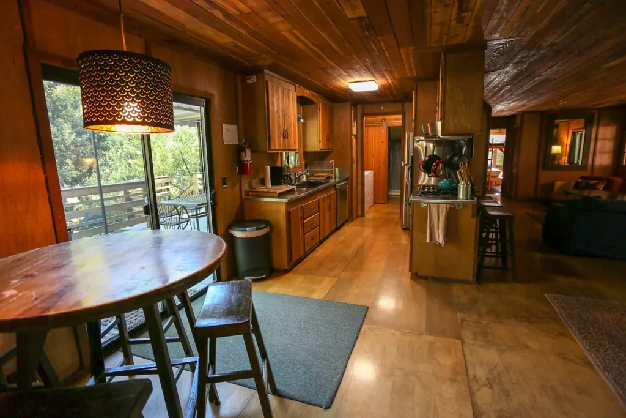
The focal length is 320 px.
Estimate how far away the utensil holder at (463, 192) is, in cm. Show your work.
Opposite edges: (464, 181), (464, 200)
Real size ≈ 18.8 cm
Size in the image = 200 - 181 = 19 px
Depth = focal length * real size / size in the image = 320 * 18.8 / 19 = 316.6 cm
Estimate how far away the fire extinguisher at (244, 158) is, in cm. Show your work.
Opposite edges: (244, 141), (245, 175)
Real size ≈ 38.9 cm
Size in the image = sqrt((245 - 244)^2 + (175 - 141)^2) = 34 px
Depth = focal length * real size / size in the image = 320 * 38.9 / 34 = 366.1 cm
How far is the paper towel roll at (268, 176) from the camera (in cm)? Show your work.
Opposite edges: (267, 165), (268, 188)
Real size ≈ 29.3 cm
Size in the image = sqrt((268 - 267)^2 + (188 - 165)^2) = 23 px
Depth = focal length * real size / size in the image = 320 * 29.3 / 23 = 407.7 cm
